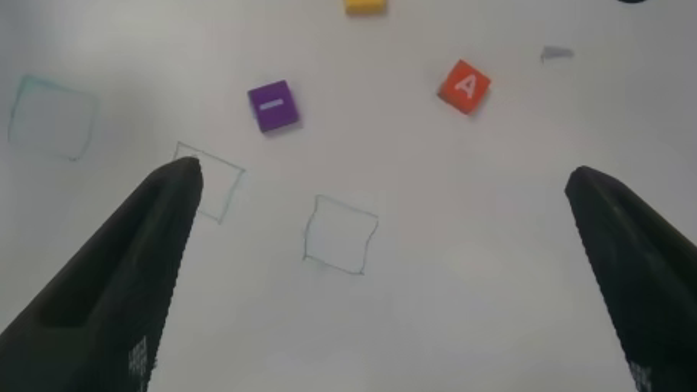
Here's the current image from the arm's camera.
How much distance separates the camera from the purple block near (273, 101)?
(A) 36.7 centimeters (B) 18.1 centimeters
(A)
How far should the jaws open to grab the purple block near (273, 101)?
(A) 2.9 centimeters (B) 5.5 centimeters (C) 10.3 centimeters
(A)
